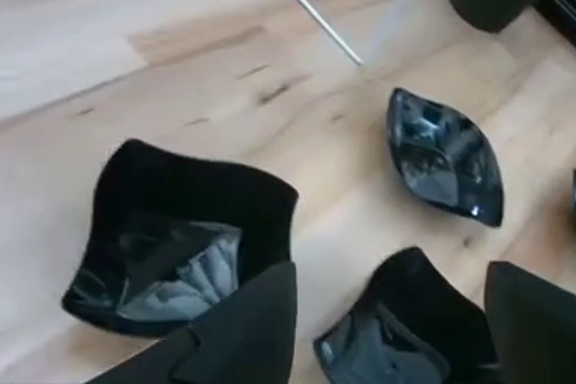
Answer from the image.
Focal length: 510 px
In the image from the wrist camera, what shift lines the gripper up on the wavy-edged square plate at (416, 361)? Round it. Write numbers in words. Two centimetres right and eleven centimetres down.
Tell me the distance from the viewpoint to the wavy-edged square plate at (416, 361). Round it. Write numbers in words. Twenty-six centimetres.
